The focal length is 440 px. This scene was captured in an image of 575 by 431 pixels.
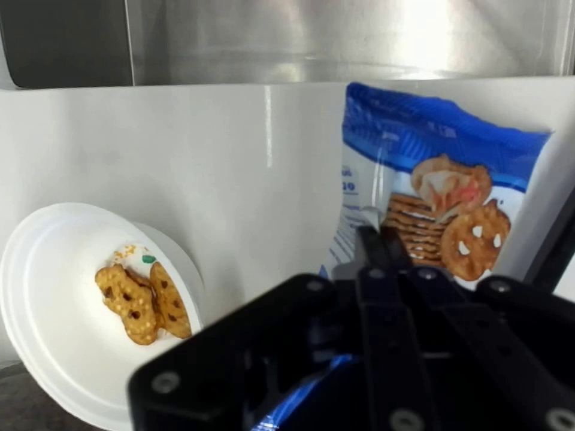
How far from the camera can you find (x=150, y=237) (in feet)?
0.824

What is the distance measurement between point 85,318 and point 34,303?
0.039m

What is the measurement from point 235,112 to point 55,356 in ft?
0.712

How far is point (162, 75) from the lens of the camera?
475 mm

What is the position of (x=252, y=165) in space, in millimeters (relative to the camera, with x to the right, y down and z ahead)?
(-22, -32, 277)

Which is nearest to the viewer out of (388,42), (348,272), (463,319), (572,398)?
(572,398)

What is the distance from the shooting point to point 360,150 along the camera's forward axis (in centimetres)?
16.8

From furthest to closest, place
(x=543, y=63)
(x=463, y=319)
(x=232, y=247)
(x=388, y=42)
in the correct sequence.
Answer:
(x=388, y=42) → (x=543, y=63) → (x=232, y=247) → (x=463, y=319)

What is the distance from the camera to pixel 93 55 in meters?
0.436

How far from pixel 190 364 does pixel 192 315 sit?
0.544ft

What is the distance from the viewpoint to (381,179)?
167 millimetres

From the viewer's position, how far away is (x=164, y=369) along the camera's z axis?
8.9 centimetres

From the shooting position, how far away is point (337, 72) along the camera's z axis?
1.369 ft

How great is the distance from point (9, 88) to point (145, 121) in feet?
0.434

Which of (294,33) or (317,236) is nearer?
(317,236)

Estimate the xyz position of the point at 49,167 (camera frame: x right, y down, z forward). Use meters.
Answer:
(-0.180, -0.037, 0.336)

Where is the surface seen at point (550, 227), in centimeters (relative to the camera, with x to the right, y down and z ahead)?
(13.4, 0.6, 22.2)

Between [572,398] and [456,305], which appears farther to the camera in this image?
[456,305]

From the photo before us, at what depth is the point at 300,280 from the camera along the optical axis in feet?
0.397

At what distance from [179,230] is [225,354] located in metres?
0.225

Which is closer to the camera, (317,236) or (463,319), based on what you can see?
(463,319)

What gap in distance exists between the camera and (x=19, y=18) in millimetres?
358

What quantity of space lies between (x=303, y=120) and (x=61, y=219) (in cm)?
16.1
